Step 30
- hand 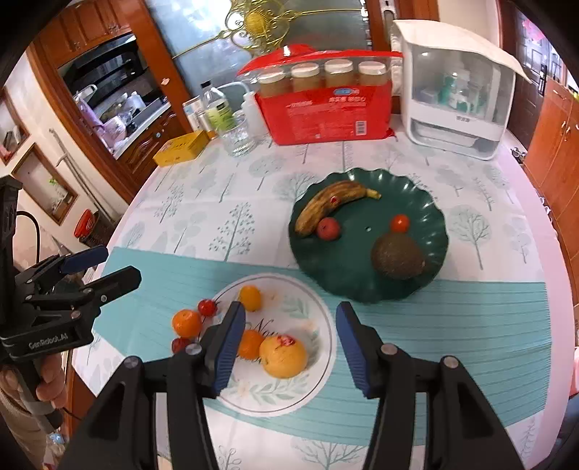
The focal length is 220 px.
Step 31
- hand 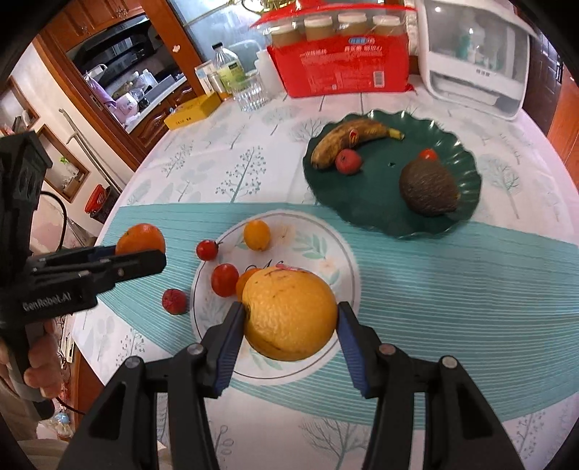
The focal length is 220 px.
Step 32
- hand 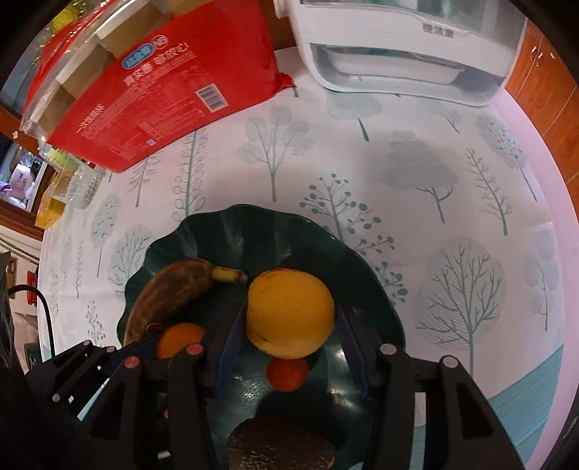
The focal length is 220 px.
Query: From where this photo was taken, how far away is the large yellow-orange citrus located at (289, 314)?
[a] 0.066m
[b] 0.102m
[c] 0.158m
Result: [b] 0.102m
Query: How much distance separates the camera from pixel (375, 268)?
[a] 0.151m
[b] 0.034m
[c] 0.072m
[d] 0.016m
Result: [a] 0.151m
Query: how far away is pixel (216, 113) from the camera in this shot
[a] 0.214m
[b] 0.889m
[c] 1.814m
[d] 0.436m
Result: [a] 0.214m
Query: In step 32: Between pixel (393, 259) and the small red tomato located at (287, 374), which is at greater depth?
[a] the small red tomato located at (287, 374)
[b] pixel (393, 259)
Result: [b] pixel (393, 259)
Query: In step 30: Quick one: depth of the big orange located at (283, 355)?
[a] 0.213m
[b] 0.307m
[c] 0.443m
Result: [a] 0.213m
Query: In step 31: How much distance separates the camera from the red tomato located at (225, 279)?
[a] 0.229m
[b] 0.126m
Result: [a] 0.229m
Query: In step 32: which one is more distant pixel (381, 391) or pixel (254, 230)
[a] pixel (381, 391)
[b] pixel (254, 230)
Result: [b] pixel (254, 230)
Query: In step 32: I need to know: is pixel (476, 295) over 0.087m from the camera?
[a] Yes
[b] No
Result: [a] Yes
